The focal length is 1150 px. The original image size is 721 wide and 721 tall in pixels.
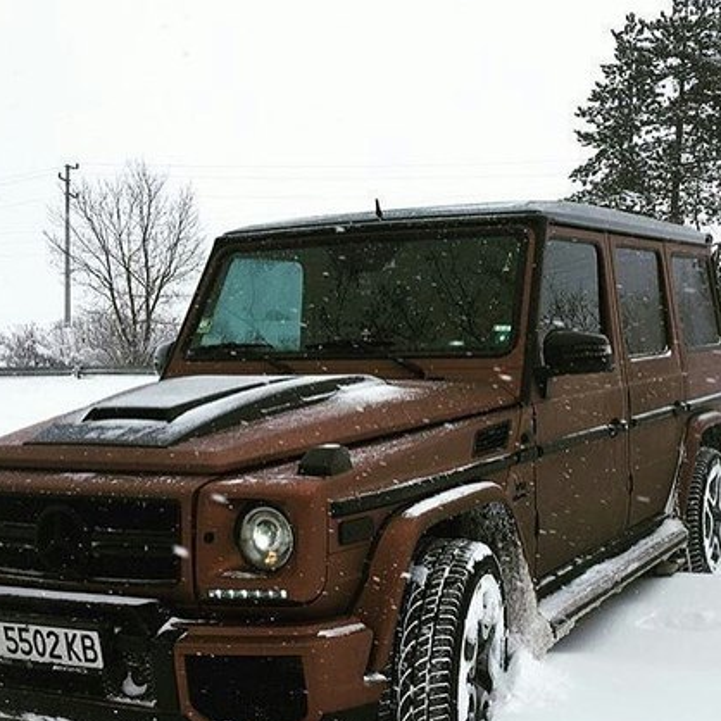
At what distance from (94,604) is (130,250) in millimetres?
44181

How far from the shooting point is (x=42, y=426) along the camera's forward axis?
3722mm

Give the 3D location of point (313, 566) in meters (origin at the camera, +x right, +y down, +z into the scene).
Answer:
(-0.12, 0.54, 2.99)

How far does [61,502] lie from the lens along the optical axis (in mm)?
3182

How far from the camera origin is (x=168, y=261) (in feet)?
150

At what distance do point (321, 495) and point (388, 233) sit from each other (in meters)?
1.83

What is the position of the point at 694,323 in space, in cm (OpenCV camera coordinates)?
(182, -20, 636)

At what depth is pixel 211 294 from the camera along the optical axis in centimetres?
491

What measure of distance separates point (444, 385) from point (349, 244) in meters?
0.90

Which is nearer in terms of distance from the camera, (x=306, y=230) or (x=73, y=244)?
(x=306, y=230)

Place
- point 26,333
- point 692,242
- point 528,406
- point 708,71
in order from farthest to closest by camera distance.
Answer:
1. point 26,333
2. point 708,71
3. point 692,242
4. point 528,406

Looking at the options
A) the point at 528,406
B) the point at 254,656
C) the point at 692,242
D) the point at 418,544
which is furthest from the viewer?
the point at 692,242

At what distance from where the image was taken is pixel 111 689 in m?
3.04

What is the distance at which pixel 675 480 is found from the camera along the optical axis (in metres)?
5.98

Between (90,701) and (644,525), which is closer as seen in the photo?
(90,701)

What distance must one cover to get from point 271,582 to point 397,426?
0.77m

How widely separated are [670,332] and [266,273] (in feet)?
7.43

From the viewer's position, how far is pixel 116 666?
303 cm

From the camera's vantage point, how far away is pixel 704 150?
36.1 meters

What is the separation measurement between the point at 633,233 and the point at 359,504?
284 cm

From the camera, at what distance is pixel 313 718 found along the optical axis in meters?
2.94

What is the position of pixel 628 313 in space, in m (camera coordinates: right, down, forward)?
(1.22, -0.21, 5.27)

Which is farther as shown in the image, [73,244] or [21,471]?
[73,244]
